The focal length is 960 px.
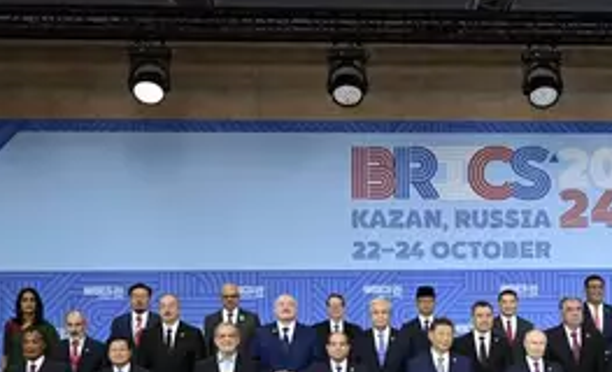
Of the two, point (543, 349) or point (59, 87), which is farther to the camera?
point (59, 87)

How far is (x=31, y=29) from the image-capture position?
9.06 metres

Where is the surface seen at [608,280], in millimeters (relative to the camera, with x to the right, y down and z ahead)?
(3078, 944, 9409)

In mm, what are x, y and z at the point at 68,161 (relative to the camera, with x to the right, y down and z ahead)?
(-2299, -212, 9982)

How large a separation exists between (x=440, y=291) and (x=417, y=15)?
2707mm

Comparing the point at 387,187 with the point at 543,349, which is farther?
the point at 387,187

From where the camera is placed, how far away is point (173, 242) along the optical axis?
32.1 ft

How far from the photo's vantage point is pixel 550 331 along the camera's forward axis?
755 centimetres

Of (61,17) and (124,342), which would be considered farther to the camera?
(61,17)

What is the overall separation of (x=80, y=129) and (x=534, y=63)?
452 centimetres

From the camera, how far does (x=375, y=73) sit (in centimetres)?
996

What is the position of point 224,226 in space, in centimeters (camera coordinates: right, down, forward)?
(-79, 42, 977)

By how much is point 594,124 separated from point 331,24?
292 centimetres

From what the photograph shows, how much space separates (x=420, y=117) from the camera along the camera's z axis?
32.3 feet

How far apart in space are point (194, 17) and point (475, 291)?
3.73 meters

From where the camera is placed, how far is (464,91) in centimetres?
986

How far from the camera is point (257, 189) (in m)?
9.81

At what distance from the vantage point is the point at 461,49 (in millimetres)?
9901

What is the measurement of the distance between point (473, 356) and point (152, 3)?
4.32 meters

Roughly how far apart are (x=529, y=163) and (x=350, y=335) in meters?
3.28

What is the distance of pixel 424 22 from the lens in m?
8.98
